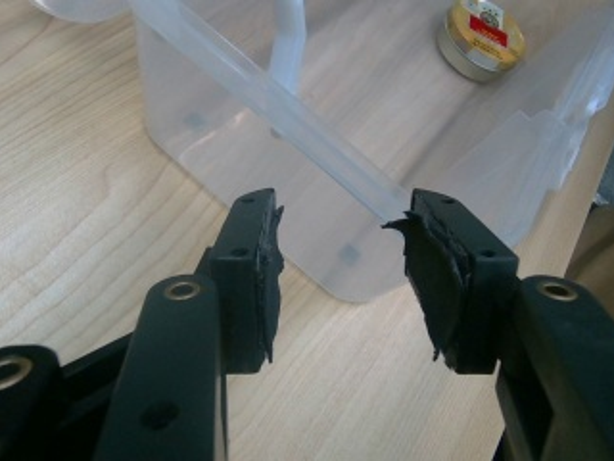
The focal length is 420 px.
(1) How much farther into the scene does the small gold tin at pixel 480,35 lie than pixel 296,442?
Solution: 12.5 cm
